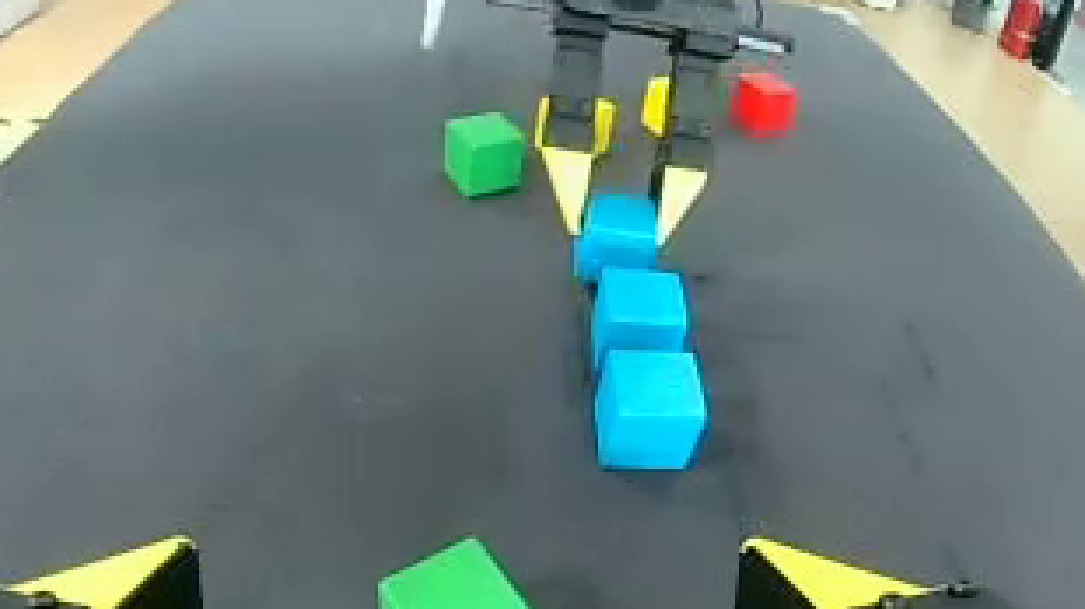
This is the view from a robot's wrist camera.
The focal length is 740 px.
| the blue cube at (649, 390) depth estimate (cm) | 23.6 |
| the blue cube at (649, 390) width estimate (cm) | 3.5 |
